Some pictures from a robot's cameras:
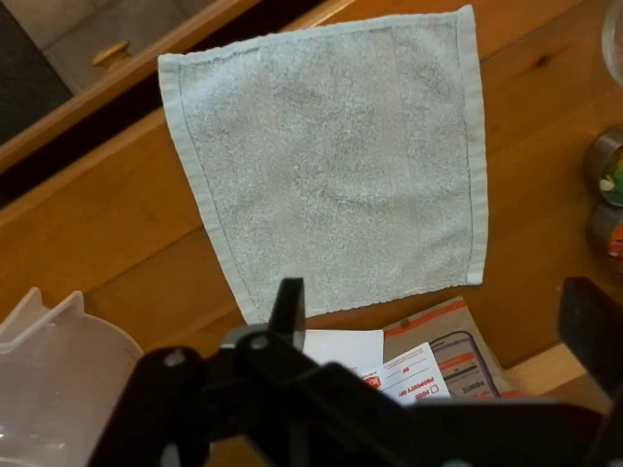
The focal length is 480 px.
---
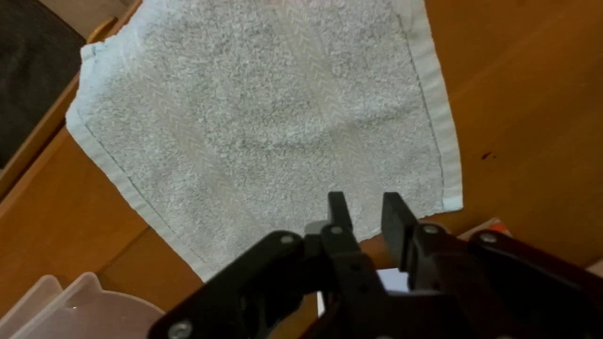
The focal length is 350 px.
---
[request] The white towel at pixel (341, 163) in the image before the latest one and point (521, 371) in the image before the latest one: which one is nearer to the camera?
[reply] white towel at pixel (341, 163) in the image before the latest one
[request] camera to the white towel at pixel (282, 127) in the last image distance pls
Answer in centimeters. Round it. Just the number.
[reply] 24
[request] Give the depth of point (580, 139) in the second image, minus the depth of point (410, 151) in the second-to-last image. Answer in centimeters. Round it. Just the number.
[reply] -11
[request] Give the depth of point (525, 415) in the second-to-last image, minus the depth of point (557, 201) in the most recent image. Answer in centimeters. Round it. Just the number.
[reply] -19
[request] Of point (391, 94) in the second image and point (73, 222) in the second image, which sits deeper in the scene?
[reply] point (73, 222) in the second image
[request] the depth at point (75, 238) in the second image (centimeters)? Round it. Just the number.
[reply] 27
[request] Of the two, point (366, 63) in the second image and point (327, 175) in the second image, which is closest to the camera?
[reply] point (366, 63) in the second image
